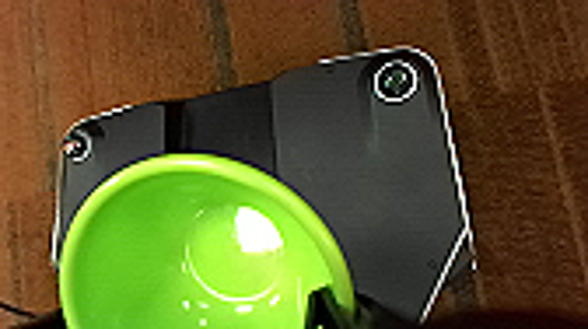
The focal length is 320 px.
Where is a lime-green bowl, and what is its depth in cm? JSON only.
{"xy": [201, 250], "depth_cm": 16.8}
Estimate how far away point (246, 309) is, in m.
0.160
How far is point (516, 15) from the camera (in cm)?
64.3
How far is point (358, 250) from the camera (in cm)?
41.2
